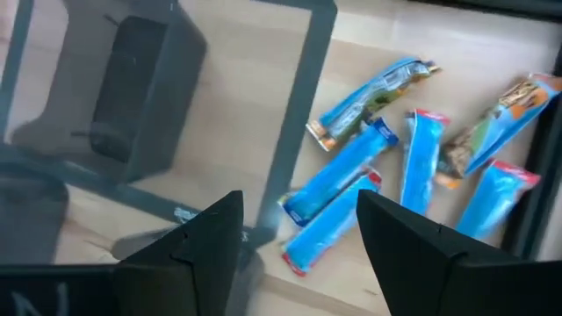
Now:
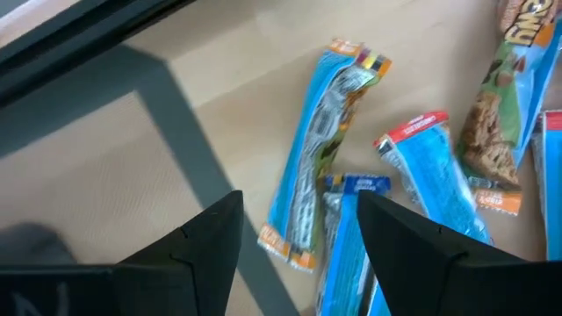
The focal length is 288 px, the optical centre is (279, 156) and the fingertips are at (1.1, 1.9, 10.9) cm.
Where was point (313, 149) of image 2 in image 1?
[377, 88]
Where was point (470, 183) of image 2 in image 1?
[438, 164]
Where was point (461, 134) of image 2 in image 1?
[450, 138]
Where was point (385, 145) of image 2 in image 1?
[412, 113]
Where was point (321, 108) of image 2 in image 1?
[396, 70]
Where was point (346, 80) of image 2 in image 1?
[416, 66]
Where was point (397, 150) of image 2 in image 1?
[416, 120]
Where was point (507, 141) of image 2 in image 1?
[470, 149]
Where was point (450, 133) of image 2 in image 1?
[444, 131]
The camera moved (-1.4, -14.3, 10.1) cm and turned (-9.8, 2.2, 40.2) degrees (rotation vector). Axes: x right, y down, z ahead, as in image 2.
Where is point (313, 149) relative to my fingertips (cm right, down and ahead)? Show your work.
In image 1: (377, 88)
Lens distortion: small
Corrected for the turn = (377, 88) rotated by (9.8, -2.2, -40.2) degrees = (284, -10)
Parallax in y = -10 - 149 = -159 px
Pixels from centre = -10 - 156 = -166 px
Depth = (focal length × move down - pixels from centre × move ahead) / parallax = (288 × (-14.3) - (-166) × 10.1) / (-159) = (-4118.4 - (-1676.6)) / (-159) = -2441.8 / (-159) = 15.4 cm
Right of the camera = (x - centre x) × depth / focal length = (313 - 279) × 15.4 / 288 = 1.8 cm
Down from the camera = (y - centre y) × depth / focal length = (149 - 156) × 15.4 / 288 = -0.4 cm
From the fingertips = (right, down, depth) - fingertips = (1.8, -0.4, 15.4) - (1.1, 1.9, 10.9) = (0.7, -2.3, 4.5) cm
Between the fingers? no
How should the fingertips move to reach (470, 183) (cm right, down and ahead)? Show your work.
In image 1: (438, 164)
Lens distortion: small
Corrected for the turn = (438, 164) rotated by (9.8, -2.2, -40.2) degrees = (381, 15)
Parallax in y = 15 - 183 = -168 px
Pixels from centre = 15 - 156 = -141 px
Depth = (focal length × move down - pixels from centre × move ahead) / parallax = (288 × (-14.3) - (-141) × 10.1) / (-168) = (-4118.4 - (-1424.1)) / (-168) = -2694.3 / (-168) = 16.0 cm
Right of the camera ≈ 10.7 cm
Down from the camera ≈ 1.6 cm
From the fingertips = (right, down, depth) - fingertips = (10.7, 1.6, 16.0) - (1.1, 1.9, 10.9) = (9.6, -0.3, 5.1) cm
Between the fingers? no
